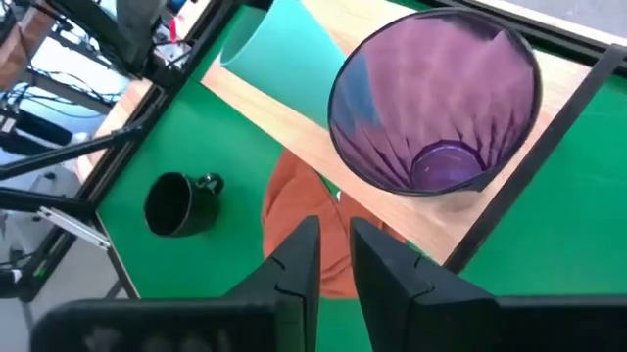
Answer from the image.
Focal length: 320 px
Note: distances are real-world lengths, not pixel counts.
spatial distance the spot at x=38, y=44 to the spot at x=408, y=264 ... 1.693 m.
sensor-to-spot at x=504, y=238 distance ... 0.373 m.
the spot at x=38, y=44 distance from viewpoint ... 1.240 m.
camera range to the spot at x=132, y=199 ... 0.681 m.
range to the spot at x=408, y=264 ... 0.073 m.
the spot at x=524, y=125 depth ... 0.122 m.
